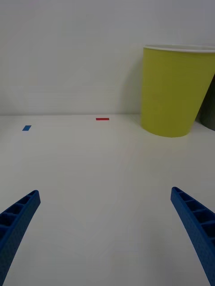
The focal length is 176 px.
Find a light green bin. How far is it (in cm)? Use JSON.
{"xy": [175, 89], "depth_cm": 42.9}
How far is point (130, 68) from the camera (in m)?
0.567
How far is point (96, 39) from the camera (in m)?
0.517
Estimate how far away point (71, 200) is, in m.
0.309
